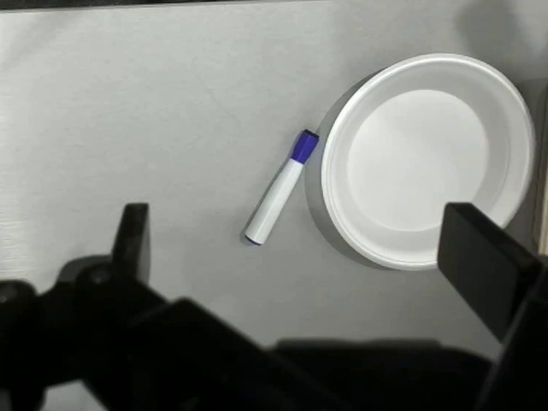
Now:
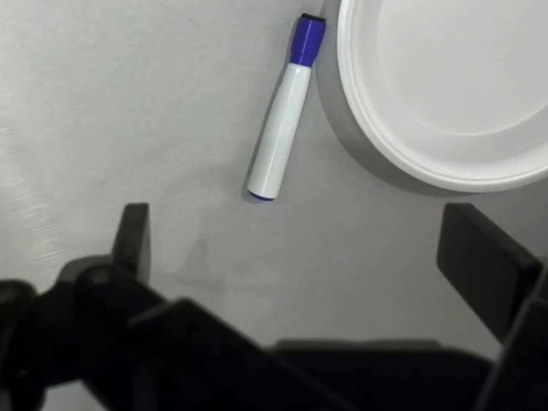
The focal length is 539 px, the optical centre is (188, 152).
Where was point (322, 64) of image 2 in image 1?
[311, 164]
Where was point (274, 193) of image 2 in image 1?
[262, 240]
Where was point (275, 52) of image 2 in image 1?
[283, 149]
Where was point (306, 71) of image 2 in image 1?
[300, 166]
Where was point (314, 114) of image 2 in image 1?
[299, 195]
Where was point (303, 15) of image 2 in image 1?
[305, 130]
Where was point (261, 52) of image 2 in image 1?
[274, 147]
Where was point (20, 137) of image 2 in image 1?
[104, 168]
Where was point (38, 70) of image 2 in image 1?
[128, 127]
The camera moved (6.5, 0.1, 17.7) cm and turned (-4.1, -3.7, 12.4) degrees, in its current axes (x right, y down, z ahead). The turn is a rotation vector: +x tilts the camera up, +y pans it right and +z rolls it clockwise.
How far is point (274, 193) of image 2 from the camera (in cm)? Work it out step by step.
Match in image 1: (262, 240)
Lens distortion: small
Corrected for the turn = (262, 240) rotated by (4.1, 3.7, -12.4) degrees = (310, 180)
Shift in x = 310 - 274 = 36 px
Pixels from centre = 310 - 188 = 122 px
Depth = (focal length * move right - pixels from centre * move ahead) / shift = (539 * 6.5 - 122 * 17.7) / 36 = (3503.5 - 2159.4) / 36 = 1344.1 / 36 = 37.3 cm
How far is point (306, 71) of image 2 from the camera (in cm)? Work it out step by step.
Match in image 1: (300, 166)
Lens distortion: small
Corrected for the turn = (300, 166) rotated by (4.1, 3.7, -12.4) degrees = (333, 99)
Shift in y = 99 - 71 = 28 px
Pixels from centre = 99 - 152 = -53 px
Depth = (focal length * move down - pixels from centre * move ahead) / shift = (539 * 0.1 - (-53) * 17.7) / 28 = (53.9 - (-938.1)) / 28 = 992 / 28 = 35.4 cm
